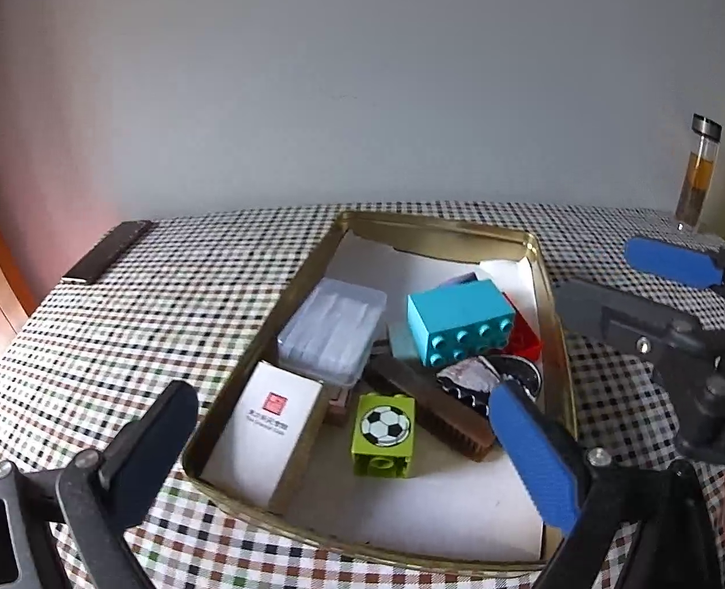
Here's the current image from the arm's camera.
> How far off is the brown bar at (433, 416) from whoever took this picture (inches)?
approximately 7.7 inches
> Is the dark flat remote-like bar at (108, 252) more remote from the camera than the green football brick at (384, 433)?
yes
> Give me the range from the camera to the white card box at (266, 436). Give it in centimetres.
approximately 16.6 centimetres
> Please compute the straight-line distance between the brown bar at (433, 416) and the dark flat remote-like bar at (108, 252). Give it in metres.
approximately 0.468 metres
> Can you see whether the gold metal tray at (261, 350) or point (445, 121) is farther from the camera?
point (445, 121)
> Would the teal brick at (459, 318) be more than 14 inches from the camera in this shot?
no
